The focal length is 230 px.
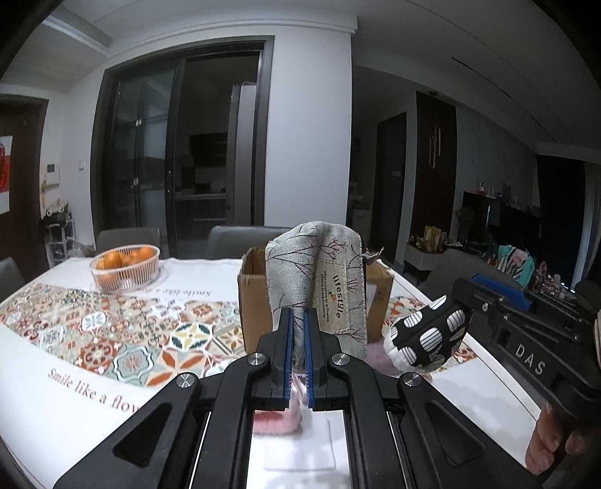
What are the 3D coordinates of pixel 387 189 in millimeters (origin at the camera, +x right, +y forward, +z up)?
(1323, 3144, 976)

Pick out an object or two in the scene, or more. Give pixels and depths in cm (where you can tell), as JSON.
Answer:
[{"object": "orange basket", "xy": [126, 267]}, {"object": "black-and-white patterned pouch", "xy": [432, 331], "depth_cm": 15.4}, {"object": "grey fabric pouch", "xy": [319, 278], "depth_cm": 14.3}, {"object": "desk", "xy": [56, 376]}]

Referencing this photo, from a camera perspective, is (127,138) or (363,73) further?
(363,73)

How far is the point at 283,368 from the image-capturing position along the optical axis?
7.6 cm

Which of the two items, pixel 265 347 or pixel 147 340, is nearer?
pixel 265 347

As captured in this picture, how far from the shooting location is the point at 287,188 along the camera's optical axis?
1.528 meters

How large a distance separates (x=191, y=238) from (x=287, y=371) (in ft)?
12.115

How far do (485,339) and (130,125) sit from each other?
240.4cm

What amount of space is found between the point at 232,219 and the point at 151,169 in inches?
31.62

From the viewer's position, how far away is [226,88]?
2582mm

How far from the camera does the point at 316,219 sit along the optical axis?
5.304ft

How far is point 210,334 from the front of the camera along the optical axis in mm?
406

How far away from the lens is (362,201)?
12.413 feet

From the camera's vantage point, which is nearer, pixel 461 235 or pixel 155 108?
pixel 155 108

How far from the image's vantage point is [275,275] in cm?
13.4

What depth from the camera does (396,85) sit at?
6.751 ft

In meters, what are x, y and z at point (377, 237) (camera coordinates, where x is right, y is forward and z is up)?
(1.264, 3.511, 0.290)

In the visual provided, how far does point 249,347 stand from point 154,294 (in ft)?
1.179
